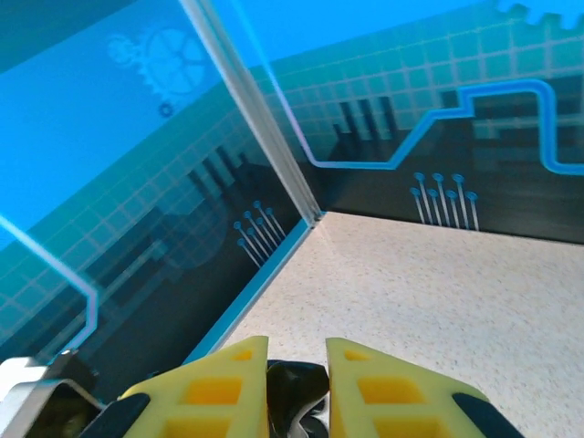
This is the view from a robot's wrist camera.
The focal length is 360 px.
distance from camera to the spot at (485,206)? 64.3 centimeters
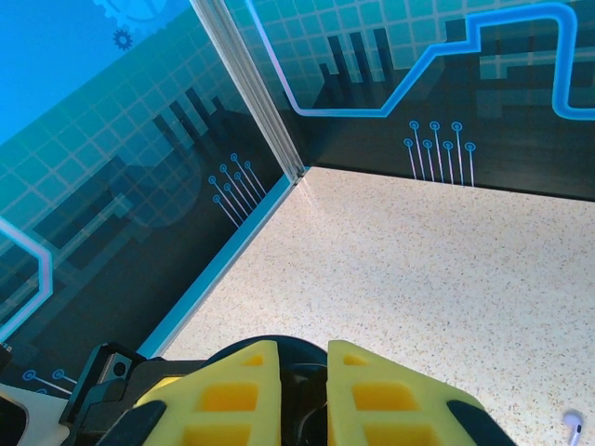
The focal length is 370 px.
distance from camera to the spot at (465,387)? 44.7 centimeters
